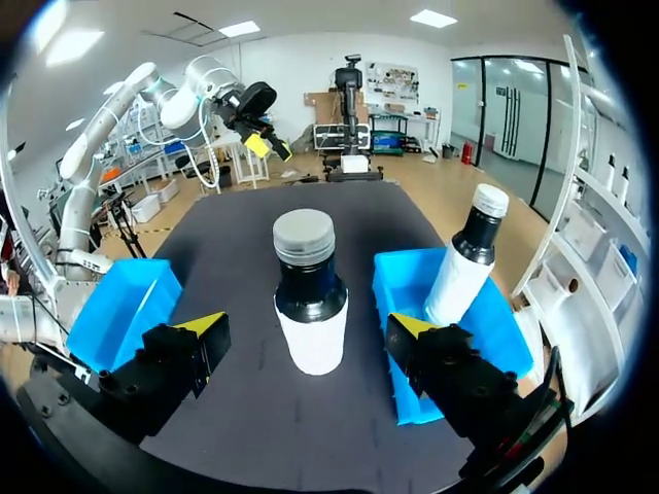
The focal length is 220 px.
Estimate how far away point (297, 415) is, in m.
0.19
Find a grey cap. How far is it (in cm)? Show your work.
Pixel: (303, 232)
Edge pixels: (273, 237), (334, 237)
Span in pixels = 334 − 273 = 61 px
Physical span ≈ 3.8 cm
Depth = focal length × physical span ÷ span in pixels = 220 × 3.8 ÷ 61 = 13.7 cm
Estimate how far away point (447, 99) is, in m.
3.23
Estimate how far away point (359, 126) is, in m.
3.05
